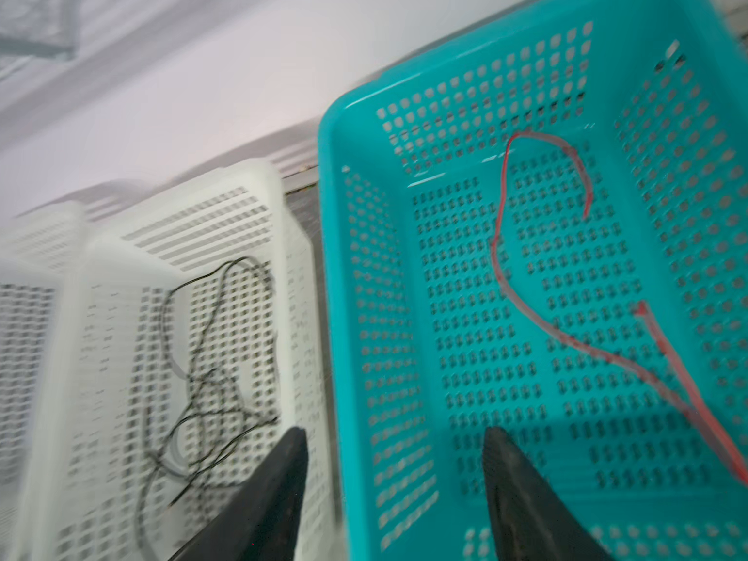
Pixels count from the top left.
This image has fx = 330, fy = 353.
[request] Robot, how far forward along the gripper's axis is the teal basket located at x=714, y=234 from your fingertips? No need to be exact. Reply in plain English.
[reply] Looking down the gripper's axis, the fingertips are behind the teal basket located at x=714, y=234 by 12 cm.
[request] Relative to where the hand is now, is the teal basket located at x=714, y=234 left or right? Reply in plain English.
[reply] From the hand's current position, the teal basket located at x=714, y=234 is to the right.
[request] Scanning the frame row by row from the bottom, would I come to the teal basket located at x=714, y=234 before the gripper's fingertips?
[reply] No.
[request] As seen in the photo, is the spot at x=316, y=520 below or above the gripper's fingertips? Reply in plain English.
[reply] In the photo, the spot at x=316, y=520 is below the gripper's fingertips.
